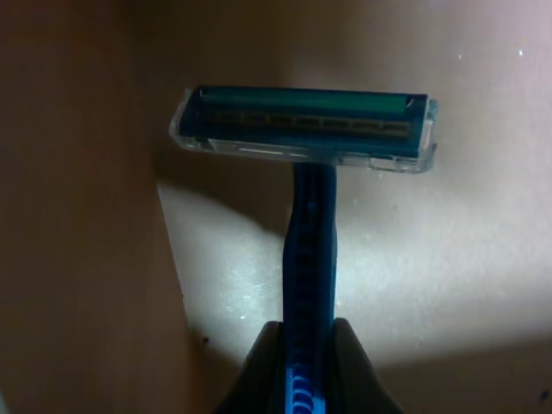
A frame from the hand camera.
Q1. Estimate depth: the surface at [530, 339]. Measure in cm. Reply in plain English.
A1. In this image, the depth of the surface at [530, 339] is roughly 14.5cm.

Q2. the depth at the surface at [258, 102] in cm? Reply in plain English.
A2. Along the camera's viewing axis, the surface at [258, 102] is 9.5cm out.

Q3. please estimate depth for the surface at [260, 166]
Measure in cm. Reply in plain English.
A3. Seen from the camera, the surface at [260, 166] lies at a depth of 11.7cm.

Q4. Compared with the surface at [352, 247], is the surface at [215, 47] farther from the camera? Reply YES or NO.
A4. NO

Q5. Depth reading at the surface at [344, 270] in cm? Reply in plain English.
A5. The surface at [344, 270] sits 13.0cm from the camera.

